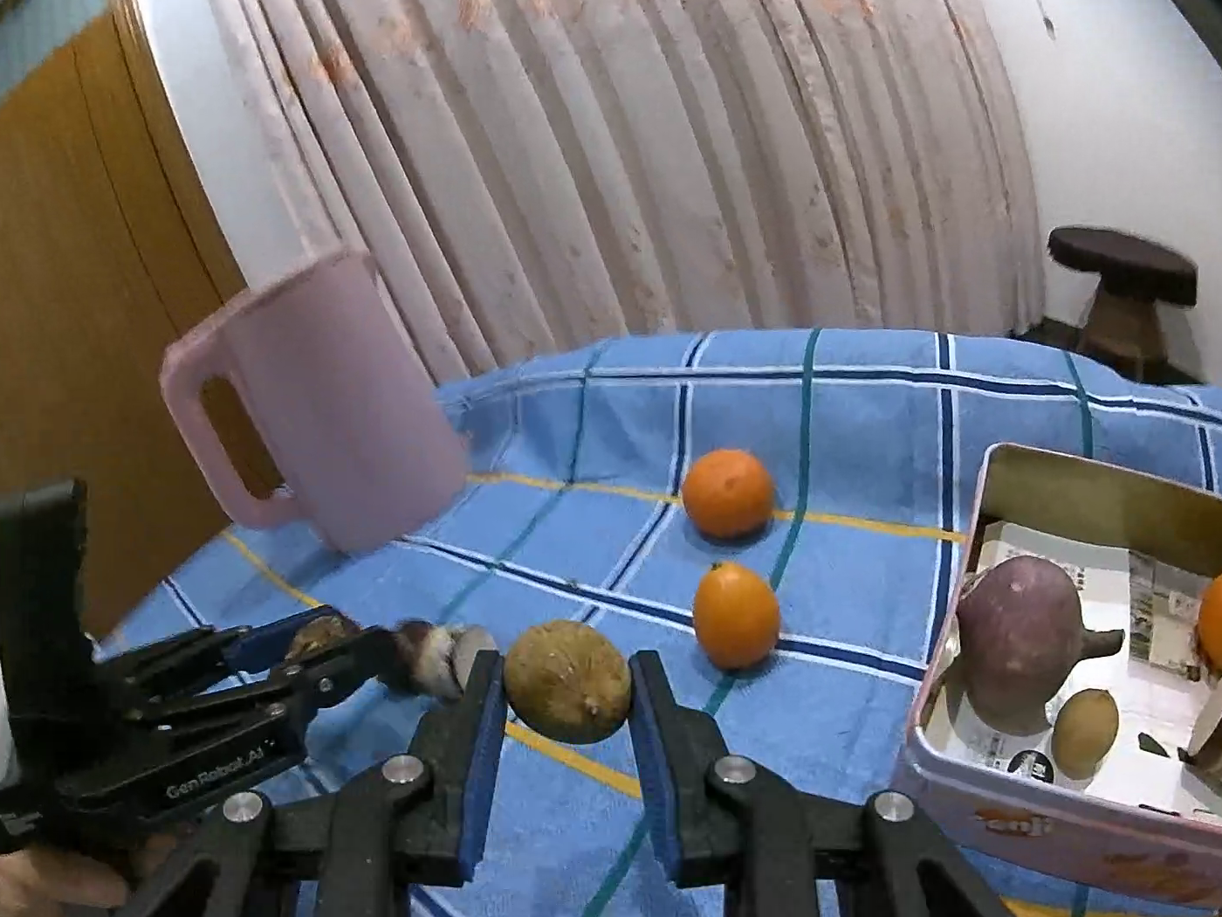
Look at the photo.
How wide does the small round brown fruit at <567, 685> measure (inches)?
About 1.0 in, judging by the image.
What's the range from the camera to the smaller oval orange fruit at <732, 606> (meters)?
The depth is 0.187 m.
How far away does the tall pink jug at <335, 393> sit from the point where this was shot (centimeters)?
Its depth is about 33.4 cm.
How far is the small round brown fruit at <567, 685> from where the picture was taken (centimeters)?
10.3 cm from the camera.
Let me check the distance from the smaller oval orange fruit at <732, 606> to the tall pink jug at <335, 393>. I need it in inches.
Best guess: 11.3 in.
